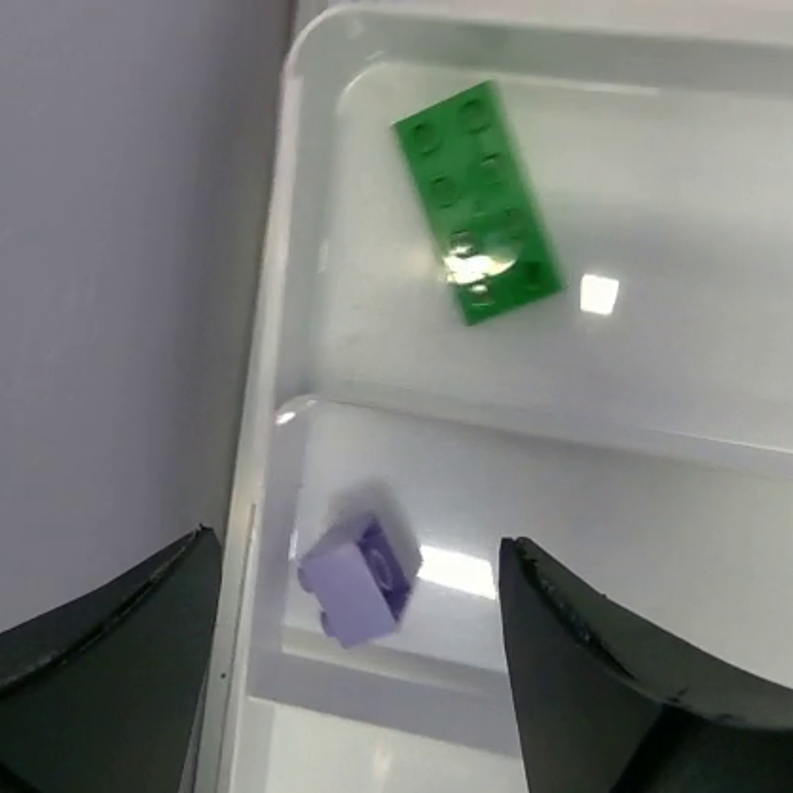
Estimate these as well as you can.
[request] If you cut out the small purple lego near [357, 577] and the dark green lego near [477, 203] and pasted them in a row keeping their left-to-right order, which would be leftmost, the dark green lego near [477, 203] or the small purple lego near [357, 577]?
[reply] The small purple lego
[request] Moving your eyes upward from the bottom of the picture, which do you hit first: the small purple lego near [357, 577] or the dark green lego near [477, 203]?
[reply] The small purple lego
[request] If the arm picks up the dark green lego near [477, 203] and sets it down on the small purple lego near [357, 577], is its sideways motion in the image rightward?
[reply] No
